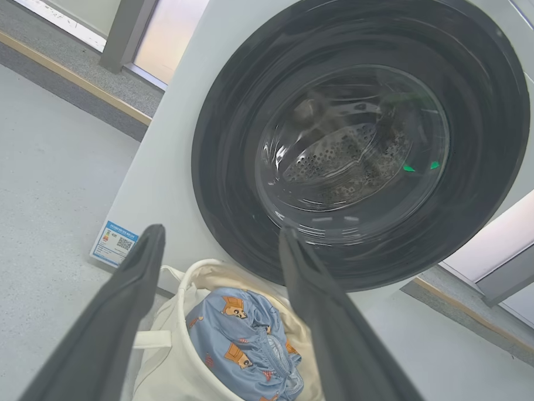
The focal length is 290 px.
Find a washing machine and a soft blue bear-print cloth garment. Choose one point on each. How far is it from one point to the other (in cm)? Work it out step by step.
Washing machine: pixel (367, 117), depth ≈ 46.4 cm
Soft blue bear-print cloth garment: pixel (245, 354), depth ≈ 47.5 cm
Difference in the image plane ≈ 43.6 cm
Depth difference = 47.5 - 46.4 = 1.1 cm
Distance = √(difference in the image plane² + depth difference²) = √(43.6² + 1.1²) = 43.6 cm
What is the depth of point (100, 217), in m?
0.771
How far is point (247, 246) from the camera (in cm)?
53.5
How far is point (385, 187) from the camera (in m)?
0.522
